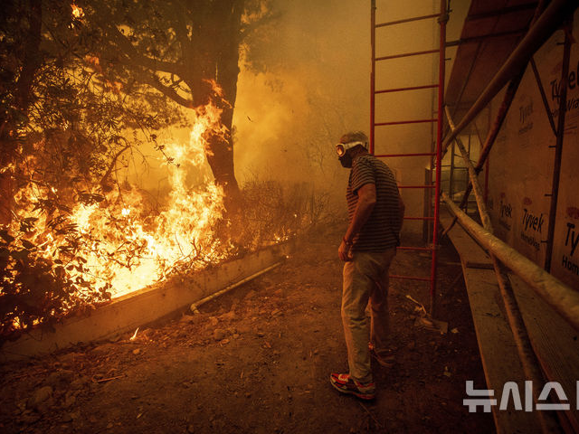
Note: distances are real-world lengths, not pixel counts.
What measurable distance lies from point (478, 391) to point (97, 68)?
769 centimetres

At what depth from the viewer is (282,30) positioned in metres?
10.9

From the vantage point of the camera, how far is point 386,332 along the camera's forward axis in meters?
3.43

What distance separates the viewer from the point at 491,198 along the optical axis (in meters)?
6.39

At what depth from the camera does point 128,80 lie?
24.4 feet

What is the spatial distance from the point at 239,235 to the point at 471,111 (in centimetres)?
557

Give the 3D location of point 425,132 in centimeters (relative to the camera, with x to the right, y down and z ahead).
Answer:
(535, -332, 1112)

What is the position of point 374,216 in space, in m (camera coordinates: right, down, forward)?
(0.89, -0.01, 2.97)

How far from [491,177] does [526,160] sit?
81.7 inches

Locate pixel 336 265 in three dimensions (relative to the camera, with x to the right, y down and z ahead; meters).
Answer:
(1.11, 1.15, 6.76)

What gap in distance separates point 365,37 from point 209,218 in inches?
427

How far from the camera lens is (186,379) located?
3.35 m

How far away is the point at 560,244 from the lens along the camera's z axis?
10.4 ft

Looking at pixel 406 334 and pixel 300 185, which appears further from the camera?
pixel 300 185

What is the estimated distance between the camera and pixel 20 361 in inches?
140

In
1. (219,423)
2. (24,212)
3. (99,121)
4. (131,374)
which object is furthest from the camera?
(99,121)

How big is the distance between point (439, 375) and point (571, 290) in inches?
99.6

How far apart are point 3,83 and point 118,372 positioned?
12.2ft

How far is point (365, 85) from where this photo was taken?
12.8 m

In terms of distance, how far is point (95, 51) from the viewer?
4.68 metres

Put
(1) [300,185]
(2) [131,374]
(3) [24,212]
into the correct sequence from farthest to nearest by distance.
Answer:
(1) [300,185]
(3) [24,212]
(2) [131,374]

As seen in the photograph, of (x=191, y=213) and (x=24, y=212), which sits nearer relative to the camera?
(x=24, y=212)

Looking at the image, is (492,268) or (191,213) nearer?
(492,268)
